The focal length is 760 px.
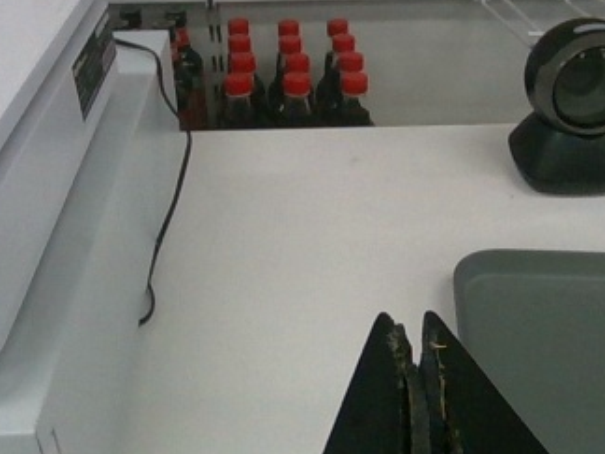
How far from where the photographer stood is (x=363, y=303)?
496mm

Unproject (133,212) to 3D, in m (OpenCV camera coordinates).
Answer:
(-0.101, -0.010, 0.457)

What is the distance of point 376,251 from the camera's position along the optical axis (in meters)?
0.54

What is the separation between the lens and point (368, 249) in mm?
543

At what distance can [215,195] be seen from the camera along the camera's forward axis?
609 mm

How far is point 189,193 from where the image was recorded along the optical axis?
2.010ft

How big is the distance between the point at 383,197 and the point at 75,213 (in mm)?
278

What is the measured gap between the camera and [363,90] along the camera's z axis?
87.7 cm

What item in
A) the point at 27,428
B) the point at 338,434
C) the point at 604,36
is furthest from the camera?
the point at 604,36

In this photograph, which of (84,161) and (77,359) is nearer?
(77,359)

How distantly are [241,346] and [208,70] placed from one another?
0.71m

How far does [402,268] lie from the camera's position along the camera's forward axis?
52.6 cm

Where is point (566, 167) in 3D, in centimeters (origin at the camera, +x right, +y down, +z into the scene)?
(21.0, -4.8, 58.6)

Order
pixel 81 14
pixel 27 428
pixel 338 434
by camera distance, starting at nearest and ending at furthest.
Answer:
pixel 338 434
pixel 27 428
pixel 81 14

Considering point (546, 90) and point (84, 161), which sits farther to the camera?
point (546, 90)

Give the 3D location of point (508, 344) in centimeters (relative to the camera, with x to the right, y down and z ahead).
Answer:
(12.5, 7.1, 45.4)

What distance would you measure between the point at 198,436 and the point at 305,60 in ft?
2.00

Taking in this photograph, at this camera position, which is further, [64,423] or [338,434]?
[64,423]

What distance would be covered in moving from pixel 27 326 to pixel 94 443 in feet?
0.22

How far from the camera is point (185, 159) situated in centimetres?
60.7

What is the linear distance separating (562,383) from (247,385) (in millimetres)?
180

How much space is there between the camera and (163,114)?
0.58 meters

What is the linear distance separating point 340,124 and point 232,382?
0.51 meters
